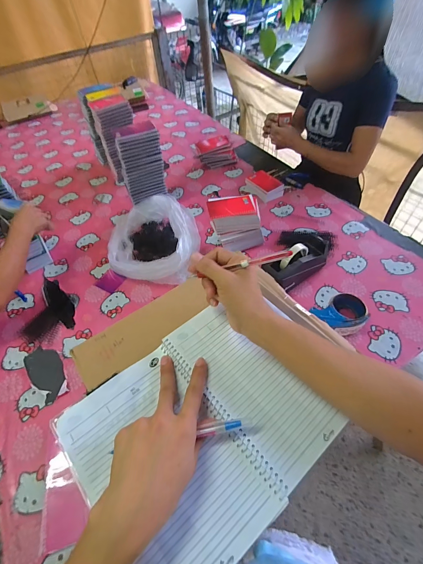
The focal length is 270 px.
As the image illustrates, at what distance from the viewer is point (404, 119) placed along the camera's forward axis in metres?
1.339

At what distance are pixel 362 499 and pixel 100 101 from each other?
208.6 centimetres

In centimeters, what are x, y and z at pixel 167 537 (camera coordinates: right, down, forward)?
(-4.0, 23.3, 24.8)

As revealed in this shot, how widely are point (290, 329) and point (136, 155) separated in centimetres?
85.1

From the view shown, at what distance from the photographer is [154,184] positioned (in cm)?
100.4

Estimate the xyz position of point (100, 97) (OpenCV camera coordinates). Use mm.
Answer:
(-459, -759, 1121)

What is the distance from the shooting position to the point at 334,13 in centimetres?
108.0

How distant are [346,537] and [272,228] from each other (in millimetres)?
1377

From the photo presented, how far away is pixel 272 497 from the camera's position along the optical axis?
0.256 meters

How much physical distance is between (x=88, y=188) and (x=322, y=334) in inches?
50.47

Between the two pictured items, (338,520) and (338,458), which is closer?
(338,520)

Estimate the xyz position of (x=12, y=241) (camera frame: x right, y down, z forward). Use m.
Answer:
(-0.528, -0.107, 0.723)

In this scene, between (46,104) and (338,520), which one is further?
(46,104)

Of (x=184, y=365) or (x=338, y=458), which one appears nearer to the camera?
(x=184, y=365)

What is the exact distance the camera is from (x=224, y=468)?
0.276 m

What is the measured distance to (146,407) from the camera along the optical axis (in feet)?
1.038

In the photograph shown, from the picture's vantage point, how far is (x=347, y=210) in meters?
1.017

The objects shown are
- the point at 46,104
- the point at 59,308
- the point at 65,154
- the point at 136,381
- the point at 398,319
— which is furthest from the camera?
the point at 46,104

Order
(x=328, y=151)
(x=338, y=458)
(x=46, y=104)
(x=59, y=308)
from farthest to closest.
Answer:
1. (x=46, y=104)
2. (x=338, y=458)
3. (x=328, y=151)
4. (x=59, y=308)

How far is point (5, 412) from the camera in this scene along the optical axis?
2.085ft

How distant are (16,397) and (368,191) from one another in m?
1.920

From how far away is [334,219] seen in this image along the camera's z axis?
3.234 feet

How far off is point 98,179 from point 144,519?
1.368 metres
